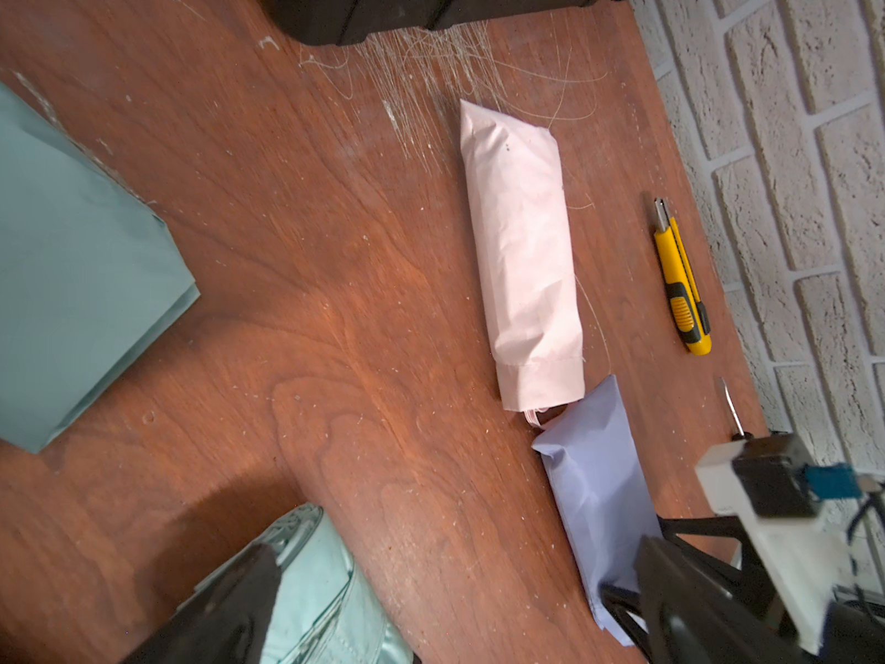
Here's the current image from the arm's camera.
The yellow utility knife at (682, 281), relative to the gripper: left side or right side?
Right

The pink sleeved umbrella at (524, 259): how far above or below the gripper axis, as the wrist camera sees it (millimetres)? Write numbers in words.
Up twenty-nine millimetres

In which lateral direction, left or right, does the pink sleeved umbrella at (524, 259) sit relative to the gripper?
Right

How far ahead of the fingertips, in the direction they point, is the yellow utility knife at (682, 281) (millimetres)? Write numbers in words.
Two hundred eighty-eight millimetres

